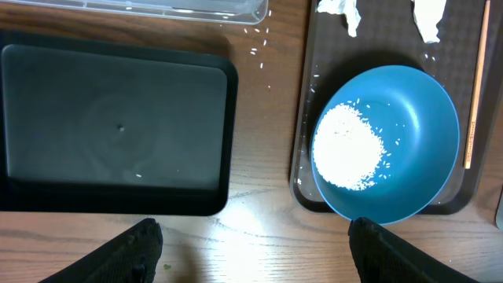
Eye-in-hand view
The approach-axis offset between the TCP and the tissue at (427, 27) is 30.0cm.
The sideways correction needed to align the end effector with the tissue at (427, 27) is 23.1cm right.
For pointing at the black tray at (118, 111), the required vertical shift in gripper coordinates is down.
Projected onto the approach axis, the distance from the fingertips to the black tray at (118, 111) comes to 21.4cm.
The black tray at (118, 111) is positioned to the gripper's left.
